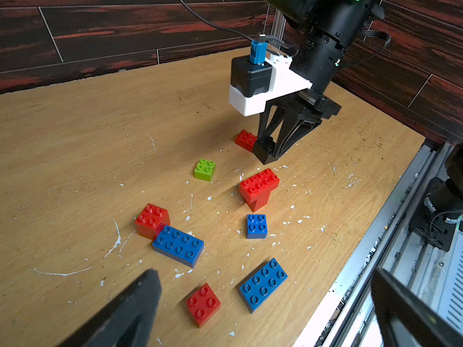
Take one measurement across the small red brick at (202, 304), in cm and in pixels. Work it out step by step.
Actual span ≈ 3.3 cm
Edge pixels: (193, 293), (211, 315)
Span in pixels = √((211 − 193)² + (315 − 293)²) = 28 px
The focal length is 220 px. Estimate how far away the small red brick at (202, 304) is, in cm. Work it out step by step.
Distance = focal length × actual span ÷ span in pixels = 220 × 3.3 ÷ 28 = 25.9 cm
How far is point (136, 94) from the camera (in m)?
0.538
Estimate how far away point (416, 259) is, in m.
0.386
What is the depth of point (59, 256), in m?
0.286
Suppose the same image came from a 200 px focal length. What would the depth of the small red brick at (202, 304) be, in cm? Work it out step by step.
Distance = focal length × actual span ÷ span in pixels = 200 × 3.3 ÷ 28 = 23.6 cm
